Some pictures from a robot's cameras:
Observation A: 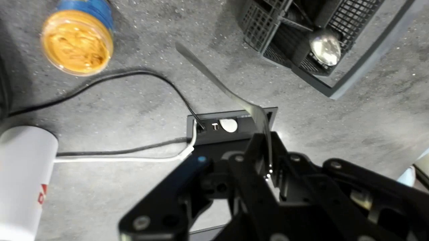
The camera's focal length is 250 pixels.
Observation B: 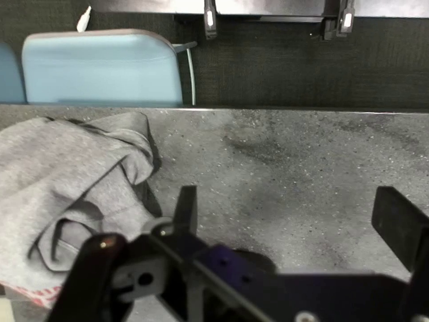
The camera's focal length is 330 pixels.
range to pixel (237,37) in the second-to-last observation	18.0 in
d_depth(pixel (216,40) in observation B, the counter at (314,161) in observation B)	29.8 in
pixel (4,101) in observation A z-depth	15.3 in
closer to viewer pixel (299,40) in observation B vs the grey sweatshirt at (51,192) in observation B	The grey sweatshirt at (51,192) in observation B
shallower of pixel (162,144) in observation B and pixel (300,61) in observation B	Pixel (162,144) in observation B
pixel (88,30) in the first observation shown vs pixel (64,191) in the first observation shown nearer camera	Pixel (88,30) in the first observation shown
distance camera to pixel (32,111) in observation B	21.3 in
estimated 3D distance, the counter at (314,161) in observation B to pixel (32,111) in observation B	18.4 in
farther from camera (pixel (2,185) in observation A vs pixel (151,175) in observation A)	Pixel (151,175) in observation A
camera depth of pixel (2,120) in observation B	21.5 in
